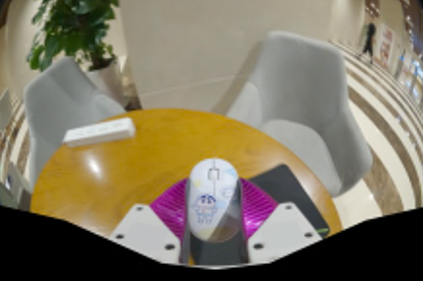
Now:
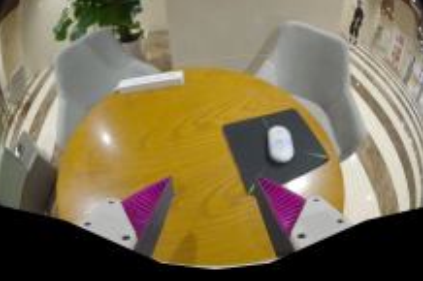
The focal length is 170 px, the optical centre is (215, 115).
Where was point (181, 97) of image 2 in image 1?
[127, 157]
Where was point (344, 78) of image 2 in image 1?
[341, 94]
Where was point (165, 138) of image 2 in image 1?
[109, 217]
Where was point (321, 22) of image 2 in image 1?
[308, 29]
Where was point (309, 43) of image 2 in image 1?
[298, 57]
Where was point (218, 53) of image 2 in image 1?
[190, 78]
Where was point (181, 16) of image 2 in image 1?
[142, 39]
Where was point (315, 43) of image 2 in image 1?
[305, 56]
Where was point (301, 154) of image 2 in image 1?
hidden
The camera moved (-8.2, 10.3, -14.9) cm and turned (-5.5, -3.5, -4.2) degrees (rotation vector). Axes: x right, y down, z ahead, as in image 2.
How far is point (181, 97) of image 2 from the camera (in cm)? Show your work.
Same point in image 1: (127, 157)
Lens distortion: too large to triangulate
Depth ≈ 51.7 cm
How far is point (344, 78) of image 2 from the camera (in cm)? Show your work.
Same point in image 1: (341, 94)
Lens distortion: too large to triangulate
Depth ≈ 82.9 cm
